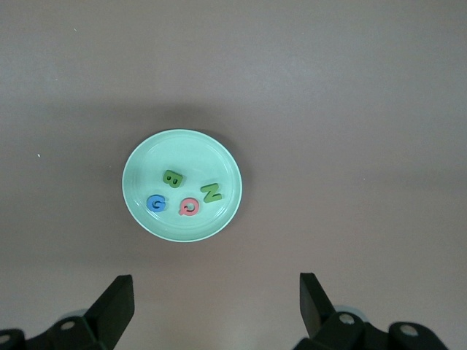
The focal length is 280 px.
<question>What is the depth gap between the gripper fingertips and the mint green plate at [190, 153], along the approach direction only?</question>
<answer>31.9 centimeters</answer>
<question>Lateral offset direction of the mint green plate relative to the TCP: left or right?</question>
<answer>Left</answer>
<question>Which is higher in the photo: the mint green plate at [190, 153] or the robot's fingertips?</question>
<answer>The mint green plate at [190, 153]</answer>
